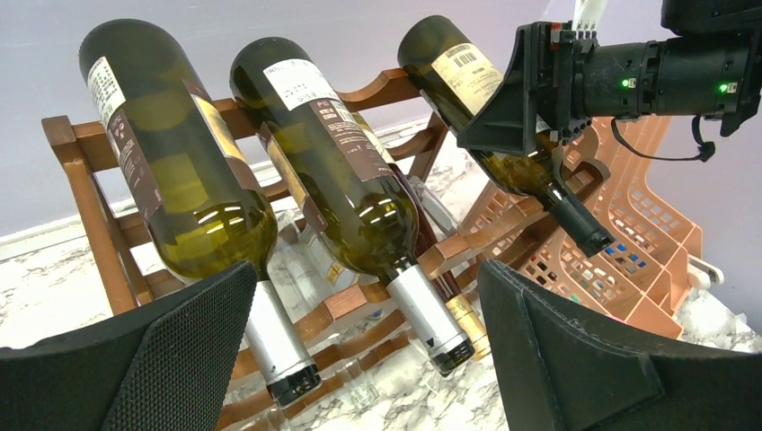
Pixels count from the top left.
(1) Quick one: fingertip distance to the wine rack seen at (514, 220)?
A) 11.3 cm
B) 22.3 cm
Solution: B)
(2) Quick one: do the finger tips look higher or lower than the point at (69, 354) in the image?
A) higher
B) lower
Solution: A)
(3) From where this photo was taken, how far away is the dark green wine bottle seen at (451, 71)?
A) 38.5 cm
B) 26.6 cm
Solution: A)
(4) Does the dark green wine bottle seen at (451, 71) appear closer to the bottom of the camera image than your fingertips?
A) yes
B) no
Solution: B)
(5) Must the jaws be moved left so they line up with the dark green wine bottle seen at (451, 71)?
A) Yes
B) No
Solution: B)
